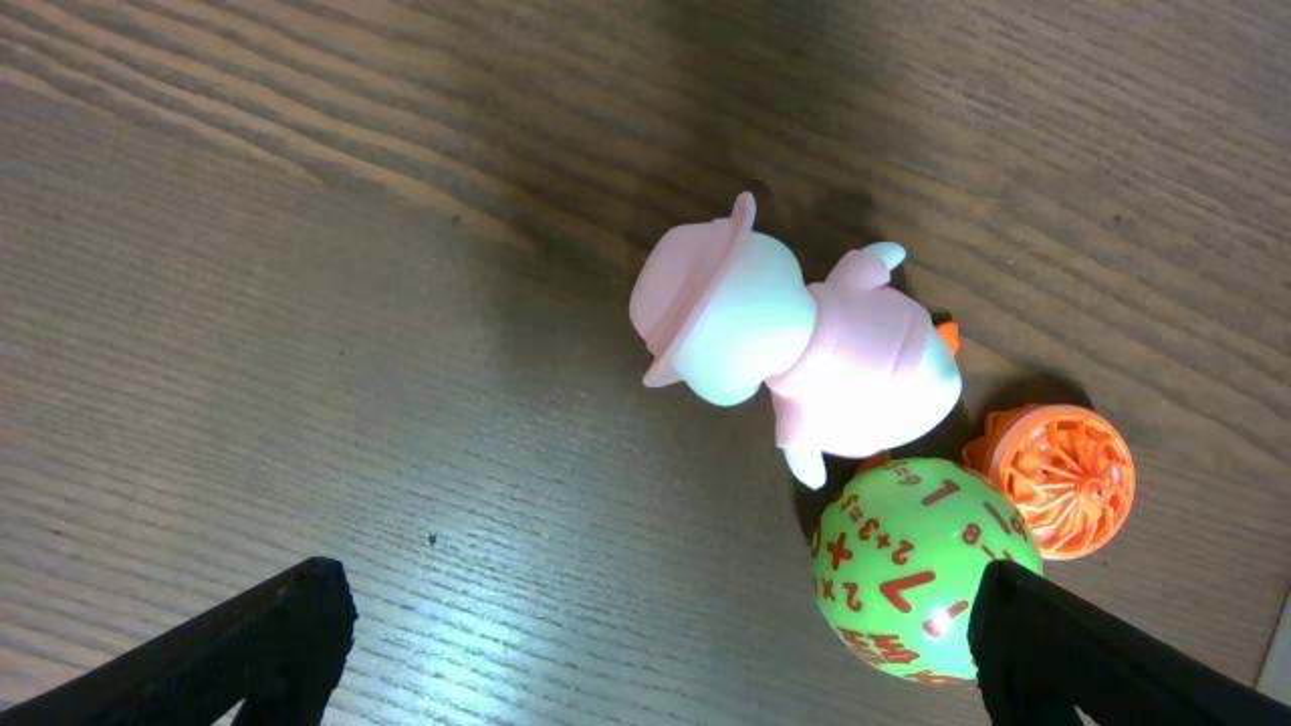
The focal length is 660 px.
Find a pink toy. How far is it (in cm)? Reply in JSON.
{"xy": [836, 341], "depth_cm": 18.7}
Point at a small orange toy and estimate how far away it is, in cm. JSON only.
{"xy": [1051, 452], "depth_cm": 21.6}
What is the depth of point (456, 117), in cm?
22.0
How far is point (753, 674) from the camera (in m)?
0.23
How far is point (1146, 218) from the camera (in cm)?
24.6
